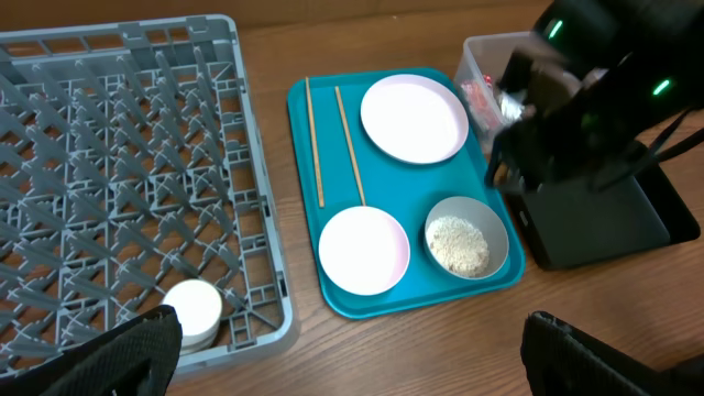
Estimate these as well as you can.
The distance from the camera to the spot at pixel column 451, row 56 comes out to 70.8 cm.
The spot at pixel column 208, row 320 sits 35.6 cm from the camera.
The range from the camera to the spot at pixel column 289, row 334 is 39.2 cm.
Looking at the spot at pixel column 531, row 328 and the spot at pixel column 359, row 265, what sits nearer the lens is the spot at pixel column 531, row 328.
The estimated depth of the spot at pixel column 267, row 372 from the camera is 43.8 cm.
